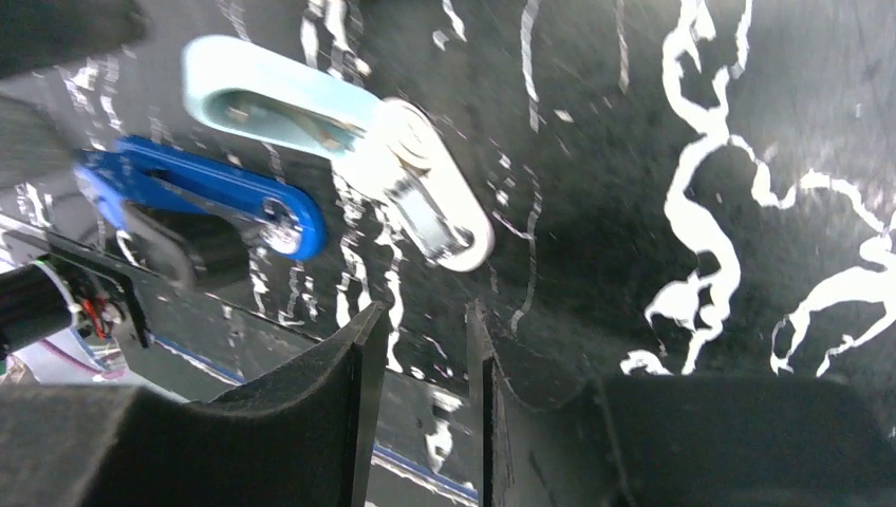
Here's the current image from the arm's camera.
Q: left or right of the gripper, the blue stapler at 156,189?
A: Left
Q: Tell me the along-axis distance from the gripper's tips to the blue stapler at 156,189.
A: 83 millimetres
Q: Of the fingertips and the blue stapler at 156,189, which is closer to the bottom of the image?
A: The fingertips
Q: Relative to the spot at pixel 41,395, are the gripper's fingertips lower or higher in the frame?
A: Higher
